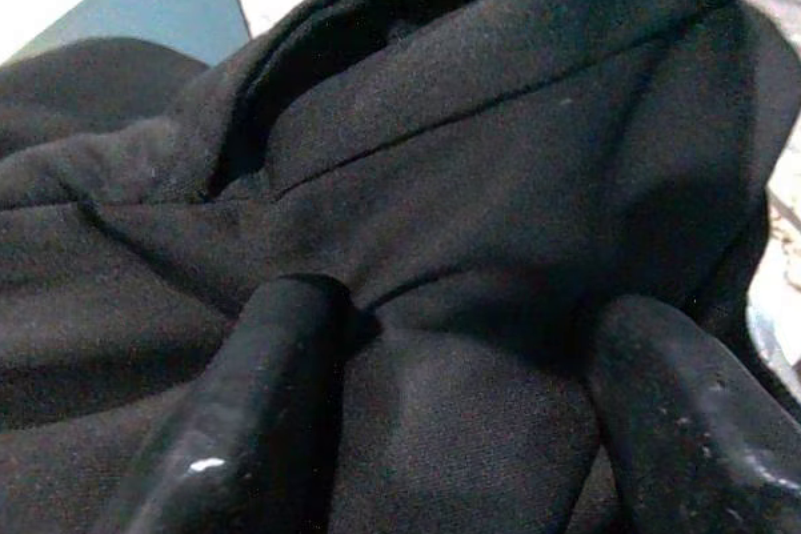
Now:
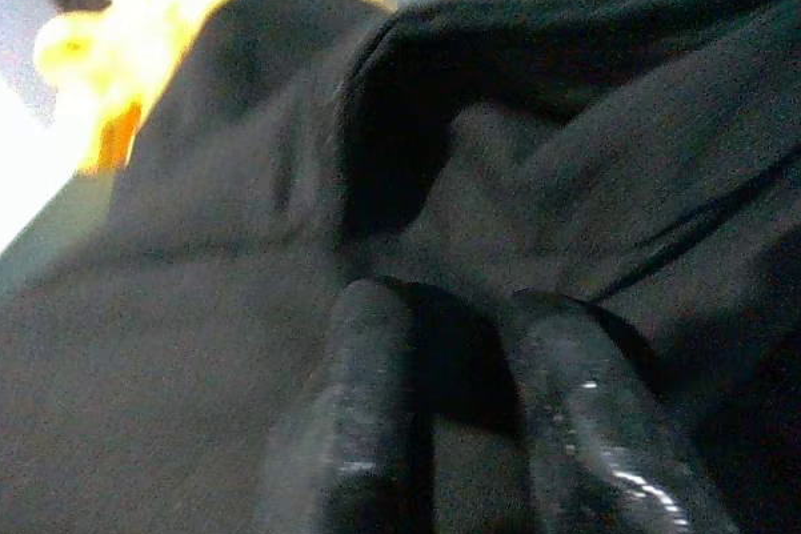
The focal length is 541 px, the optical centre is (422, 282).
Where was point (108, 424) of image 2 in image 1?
out of view
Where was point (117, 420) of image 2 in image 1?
out of view
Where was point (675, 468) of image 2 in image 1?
on the gripper
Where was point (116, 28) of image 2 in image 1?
out of view
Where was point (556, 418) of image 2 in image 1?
on the gripper
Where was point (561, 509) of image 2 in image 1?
on the gripper
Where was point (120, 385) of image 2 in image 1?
out of view
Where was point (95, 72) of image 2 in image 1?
out of view
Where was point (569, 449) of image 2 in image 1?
on the gripper
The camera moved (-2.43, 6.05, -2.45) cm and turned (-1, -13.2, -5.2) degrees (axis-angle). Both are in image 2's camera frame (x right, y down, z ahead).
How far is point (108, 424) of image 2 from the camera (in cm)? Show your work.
In image 1: out of view, so can't triangulate
Estimated depth ≈ 10.3 cm
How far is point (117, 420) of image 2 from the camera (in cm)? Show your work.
In image 1: out of view, so can't triangulate
Estimated depth ≈ 10.3 cm
